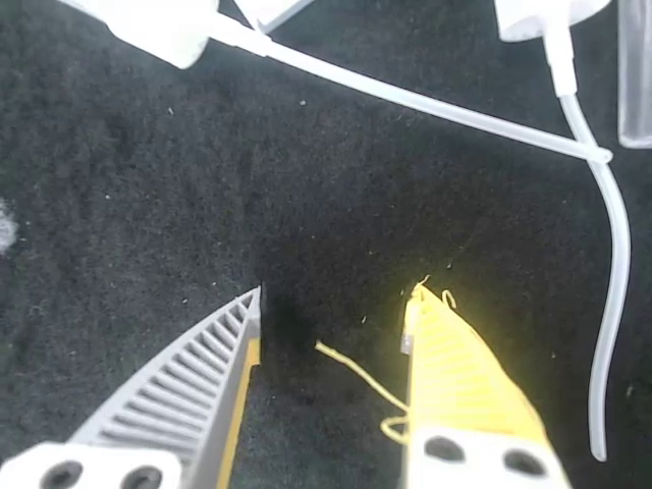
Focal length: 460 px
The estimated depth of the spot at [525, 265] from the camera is 12.8cm.
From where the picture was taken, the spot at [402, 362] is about 13.0cm away.
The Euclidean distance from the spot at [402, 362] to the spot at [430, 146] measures 6.0cm.
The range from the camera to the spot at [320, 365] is 13.1cm.
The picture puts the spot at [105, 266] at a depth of 12.9cm.
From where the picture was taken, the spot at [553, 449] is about 13.2cm away.
